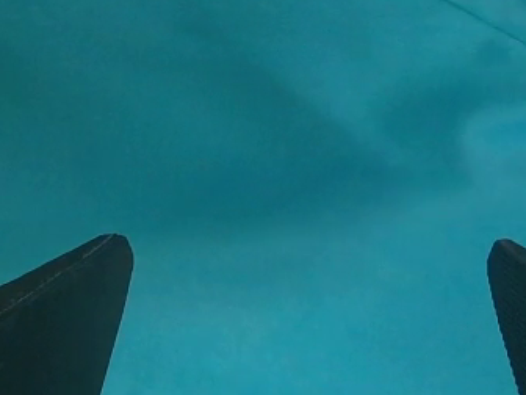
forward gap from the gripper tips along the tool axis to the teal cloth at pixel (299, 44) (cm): 6.8
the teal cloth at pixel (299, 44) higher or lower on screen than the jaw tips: higher
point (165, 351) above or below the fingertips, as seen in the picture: below
